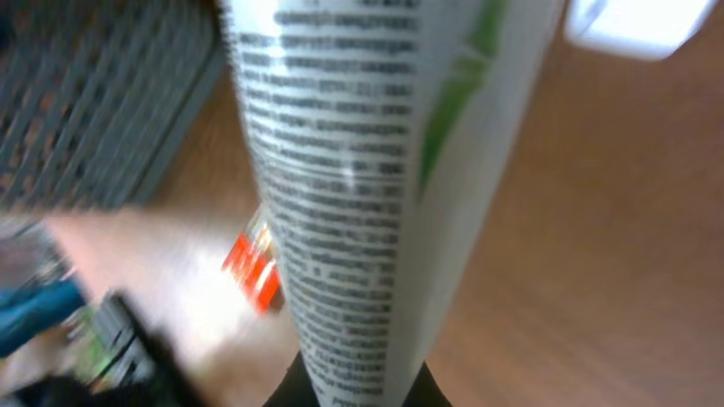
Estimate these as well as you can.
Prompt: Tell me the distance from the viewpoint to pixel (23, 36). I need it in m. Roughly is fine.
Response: ~0.37 m

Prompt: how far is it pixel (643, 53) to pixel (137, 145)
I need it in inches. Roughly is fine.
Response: ~24 in

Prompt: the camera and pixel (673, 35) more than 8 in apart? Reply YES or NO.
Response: YES

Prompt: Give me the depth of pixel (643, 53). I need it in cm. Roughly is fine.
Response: ~32 cm

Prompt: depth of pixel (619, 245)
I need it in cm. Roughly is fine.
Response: ~30 cm

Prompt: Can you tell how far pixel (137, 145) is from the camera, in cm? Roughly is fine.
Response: ~54 cm

